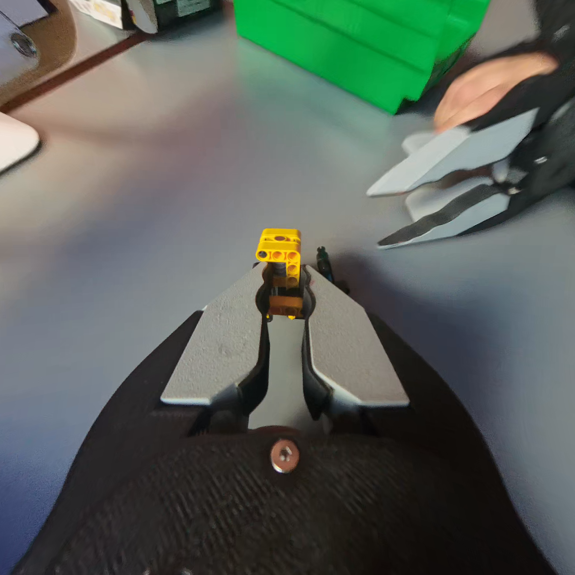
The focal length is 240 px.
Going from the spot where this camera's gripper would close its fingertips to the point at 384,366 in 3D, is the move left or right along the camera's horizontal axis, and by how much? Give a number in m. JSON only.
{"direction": "right", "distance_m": 0.030}

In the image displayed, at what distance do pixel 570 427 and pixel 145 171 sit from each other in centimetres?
38.5

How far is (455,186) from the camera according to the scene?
0.692 ft

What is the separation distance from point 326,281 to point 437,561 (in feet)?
0.29

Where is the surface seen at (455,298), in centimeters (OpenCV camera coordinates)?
(14.1, 0.9, 20.2)

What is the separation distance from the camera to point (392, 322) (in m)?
0.18

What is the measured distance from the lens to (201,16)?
1.203 ft

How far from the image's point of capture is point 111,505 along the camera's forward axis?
4.3 centimetres

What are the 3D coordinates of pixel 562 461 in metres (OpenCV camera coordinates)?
(0.179, 0.113, 0.157)

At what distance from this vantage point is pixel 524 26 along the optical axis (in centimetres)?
54.3

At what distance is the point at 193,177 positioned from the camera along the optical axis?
0.22 metres

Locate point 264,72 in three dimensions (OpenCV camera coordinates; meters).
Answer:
(-0.030, -0.283, 0.319)

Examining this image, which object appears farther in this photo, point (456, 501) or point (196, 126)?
point (196, 126)

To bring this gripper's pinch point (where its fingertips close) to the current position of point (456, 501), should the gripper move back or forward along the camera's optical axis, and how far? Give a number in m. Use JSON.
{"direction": "back", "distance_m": 0.108}

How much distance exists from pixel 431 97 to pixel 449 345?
367 millimetres

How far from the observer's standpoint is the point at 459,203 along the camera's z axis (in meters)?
0.20

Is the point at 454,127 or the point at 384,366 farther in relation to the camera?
the point at 454,127

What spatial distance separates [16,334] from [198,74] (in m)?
0.33

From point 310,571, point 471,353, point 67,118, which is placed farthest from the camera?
point 67,118

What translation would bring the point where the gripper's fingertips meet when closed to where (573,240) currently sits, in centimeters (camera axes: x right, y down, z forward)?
(29.9, -3.4, 9.9)

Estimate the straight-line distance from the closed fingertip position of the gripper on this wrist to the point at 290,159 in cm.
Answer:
15.4

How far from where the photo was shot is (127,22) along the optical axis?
301 millimetres

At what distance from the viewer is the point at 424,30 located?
0.778 feet

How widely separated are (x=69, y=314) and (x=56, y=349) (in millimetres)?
23

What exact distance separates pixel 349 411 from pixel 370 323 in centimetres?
3.5

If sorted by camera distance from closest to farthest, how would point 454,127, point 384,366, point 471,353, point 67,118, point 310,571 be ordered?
point 310,571 < point 384,366 < point 454,127 < point 471,353 < point 67,118

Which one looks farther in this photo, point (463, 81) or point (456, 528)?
point (463, 81)
